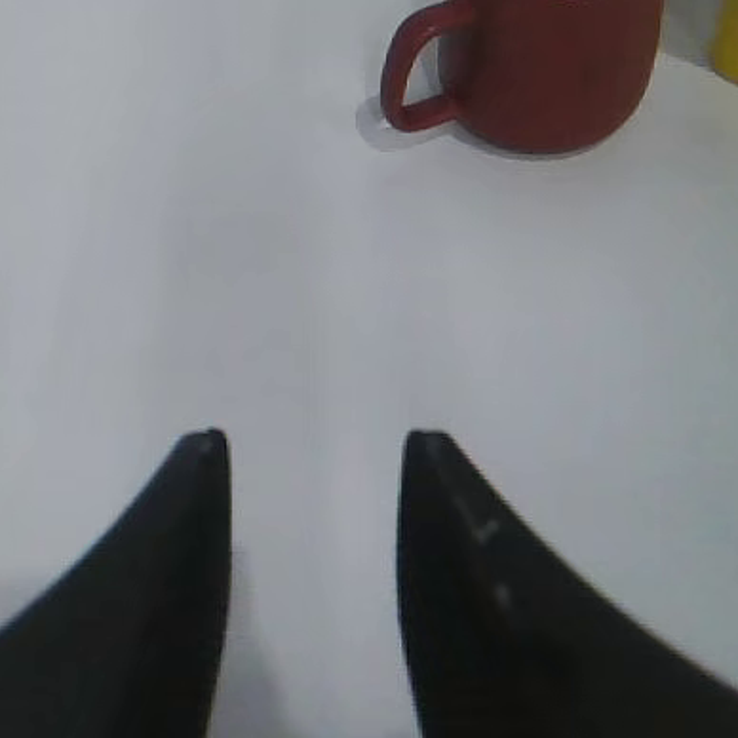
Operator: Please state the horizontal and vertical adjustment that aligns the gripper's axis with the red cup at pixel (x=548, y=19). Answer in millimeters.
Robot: It's 92 millimeters right and 27 millimeters up in the gripper's frame.
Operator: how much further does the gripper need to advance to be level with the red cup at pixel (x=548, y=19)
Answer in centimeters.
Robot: I'd say 25.6 centimeters.
